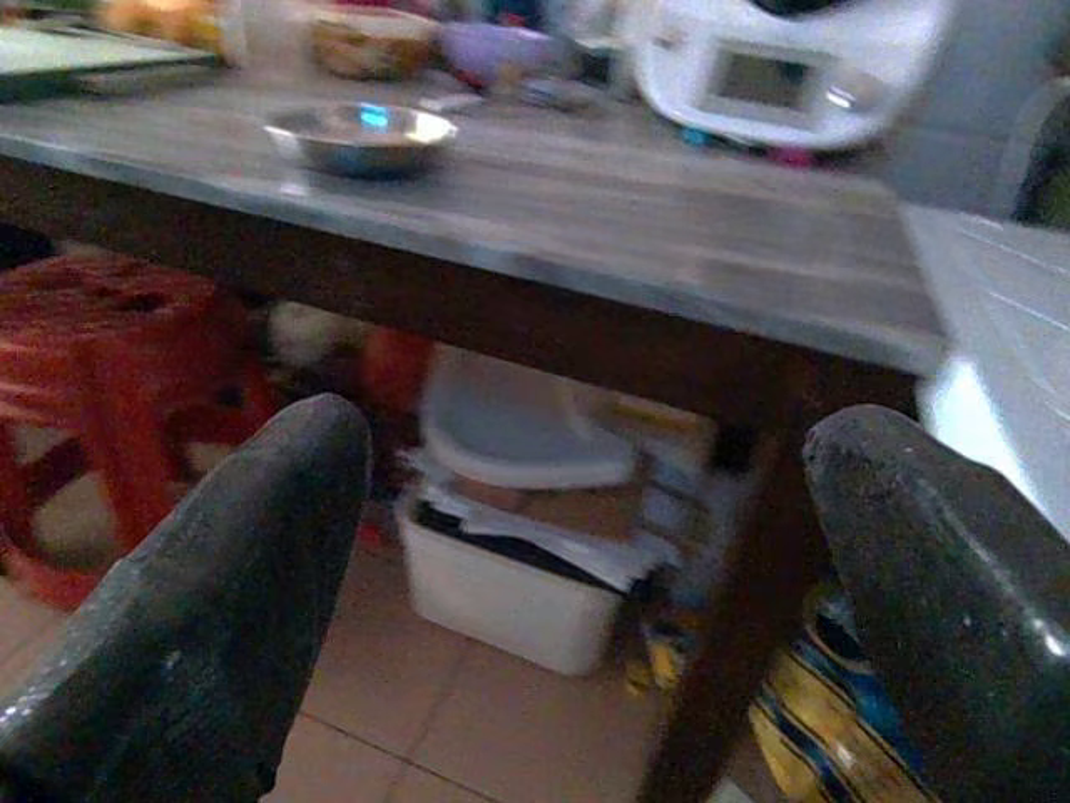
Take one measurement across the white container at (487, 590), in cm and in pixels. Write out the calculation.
Actual size: about 29.7 cm
Endpoints: (405, 551), (604, 645)
Apparent size = sqrt((604 - 405)^2 + (645 - 551)^2) = 220 px
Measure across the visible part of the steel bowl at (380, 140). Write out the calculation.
Actual size: about 12.7 cm
Endpoints: (275, 140), (452, 140)
Apparent size = 452 - 275 = 177 px
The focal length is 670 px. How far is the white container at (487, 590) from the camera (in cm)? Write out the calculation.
Depth = focal length * actual size / apparent size = 670 * 29.7 / 220 = 90.5 cm
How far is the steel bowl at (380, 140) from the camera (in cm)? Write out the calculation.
Depth = focal length * actual size / apparent size = 670 * 12.7 / 177 = 48.1 cm
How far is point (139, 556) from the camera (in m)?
0.06
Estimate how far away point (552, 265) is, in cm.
39.1
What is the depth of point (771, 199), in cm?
55.5
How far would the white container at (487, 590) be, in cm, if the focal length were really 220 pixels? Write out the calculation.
Depth = focal length * actual size / apparent size = 220 * 29.7 / 220 = 29.7 cm
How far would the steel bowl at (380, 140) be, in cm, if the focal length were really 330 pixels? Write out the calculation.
Depth = focal length * actual size / apparent size = 330 * 12.7 / 177 = 23.7 cm
